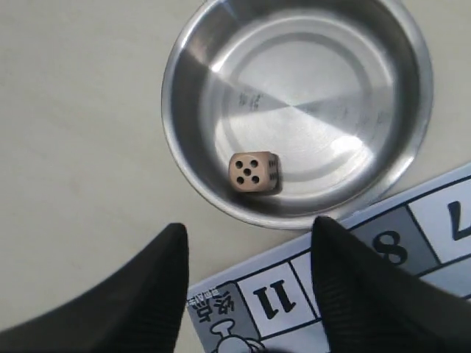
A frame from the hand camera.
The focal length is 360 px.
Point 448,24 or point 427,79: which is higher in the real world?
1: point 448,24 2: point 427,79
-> 2
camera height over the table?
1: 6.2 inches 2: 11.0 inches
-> 2
